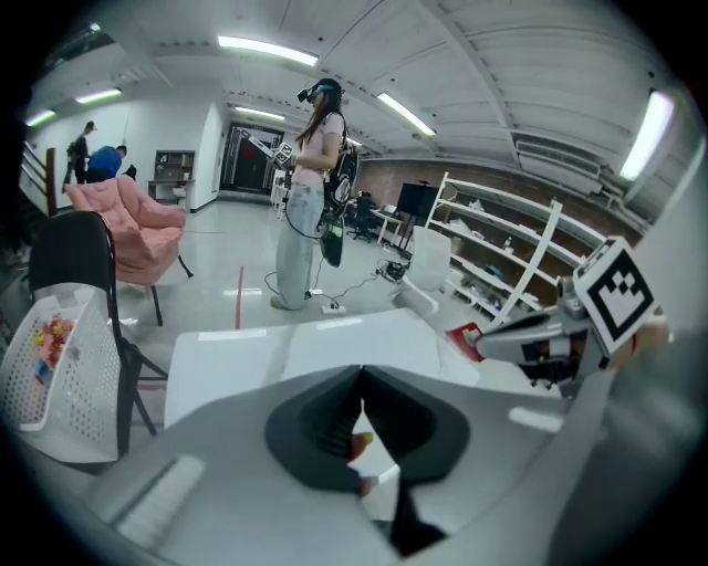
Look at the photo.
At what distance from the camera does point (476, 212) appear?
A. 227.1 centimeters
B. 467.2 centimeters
A.
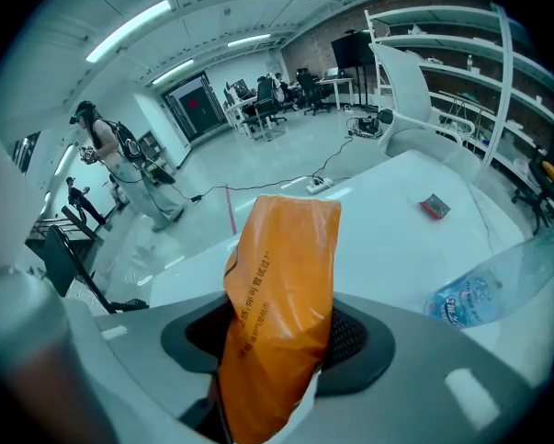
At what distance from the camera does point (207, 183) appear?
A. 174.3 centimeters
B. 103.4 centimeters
A.
